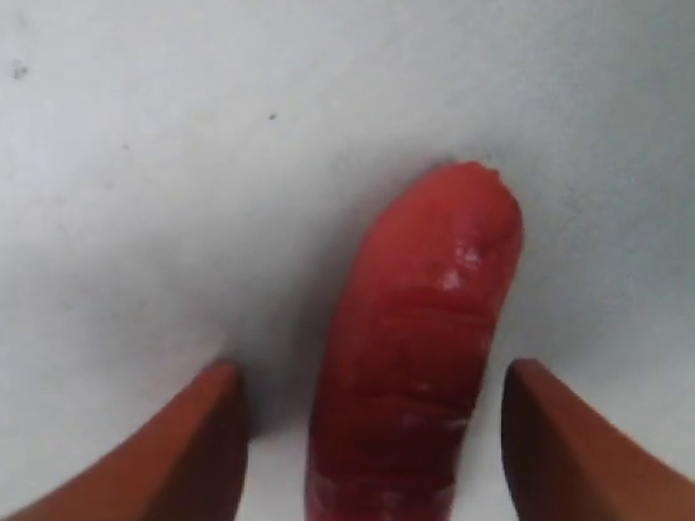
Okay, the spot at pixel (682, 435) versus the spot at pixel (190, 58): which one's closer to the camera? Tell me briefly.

Looks like the spot at pixel (190, 58).

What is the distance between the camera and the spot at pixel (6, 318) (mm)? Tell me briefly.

Somewhere near 107 mm.

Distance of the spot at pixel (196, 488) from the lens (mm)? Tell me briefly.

Roughly 94 mm.

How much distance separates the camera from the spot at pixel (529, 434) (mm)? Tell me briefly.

Roughly 103 mm from the viewpoint.

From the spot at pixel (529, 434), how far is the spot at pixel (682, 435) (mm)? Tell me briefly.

70 mm or so.

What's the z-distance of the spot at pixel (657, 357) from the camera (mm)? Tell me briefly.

The camera is 139 mm from the spot at pixel (657, 357).

